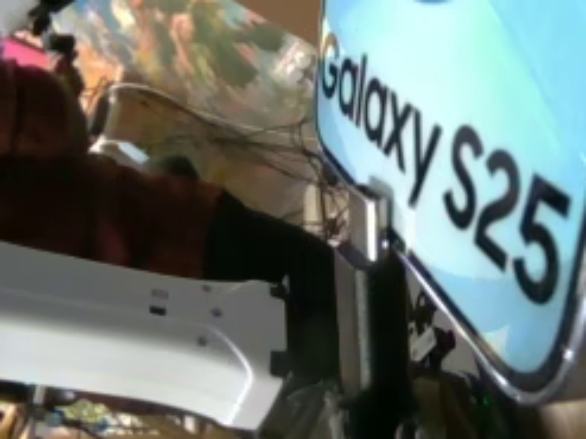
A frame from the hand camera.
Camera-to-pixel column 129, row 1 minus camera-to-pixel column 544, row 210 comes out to 98.9 inches.
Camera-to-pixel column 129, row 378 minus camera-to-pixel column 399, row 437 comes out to 12.5 inches.
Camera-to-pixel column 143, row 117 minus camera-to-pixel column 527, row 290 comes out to 99.7 inches.
